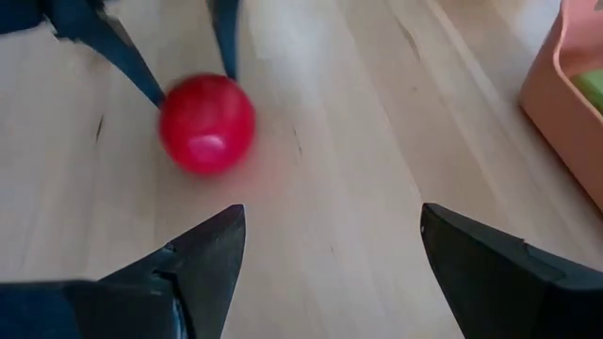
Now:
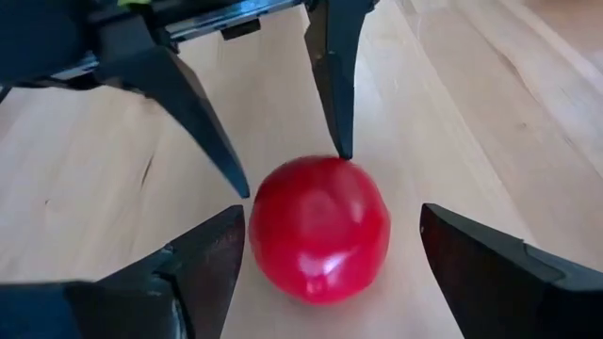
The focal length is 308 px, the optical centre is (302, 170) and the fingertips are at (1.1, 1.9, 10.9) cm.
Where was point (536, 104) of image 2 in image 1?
[424, 71]
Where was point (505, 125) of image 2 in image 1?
[401, 87]
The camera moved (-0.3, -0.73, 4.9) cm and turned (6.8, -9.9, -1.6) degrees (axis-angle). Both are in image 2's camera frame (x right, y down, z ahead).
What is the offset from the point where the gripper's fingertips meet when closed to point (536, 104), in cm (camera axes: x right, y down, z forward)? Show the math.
In image 1: (424, 71)
Lens distortion: small
Corrected for the turn = (424, 71) rotated by (-6.8, 9.9, 1.6) degrees = (488, 108)
Parallax in x = 488 - 536 = -48 px
Pixels from centre = 488 - 302 = 186 px
Depth = (focal length · move right - pixels from centre · move ahead) / parallax = (308 · (-0.3) - 186 · 4.9) / (-48) = (-92.4 - 911.4) / (-48) = -1003.8 / (-48) = 20.9 cm
Right of the camera ≈ 16.1 cm
Down from the camera ≈ -4.5 cm
Offset = (right, down, depth) - fingertips = (16.1, -4.5, 20.9) - (1.1, 1.9, 10.9) = (15.0, -6.4, 10.0) cm
Between the fingers? no
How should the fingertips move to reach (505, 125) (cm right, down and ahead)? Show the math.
In image 1: (401, 87)
Lens distortion: small
Corrected for the turn = (401, 87) rotated by (-6.8, 9.9, 1.6) degrees = (462, 124)
Parallax in x = 462 - 505 = -43 px
Pixels from centre = 462 - 302 = 160 px
Depth = (focal length · move right - pixels from centre · move ahead) / parallax = (308 · (-0.3) - 160 · 4.9) / (-43) = (-92.4 - 784) / (-43) = -876.4 / (-43) = 20.4 cm
Right of the camera ≈ 13.6 cm
Down from the camera ≈ -3.0 cm
Offset = (right, down, depth) - fingertips = (13.6, -3.0, 20.4) - (1.1, 1.9, 10.9) = (12.5, -4.9, 9.5) cm
Between the fingers? no
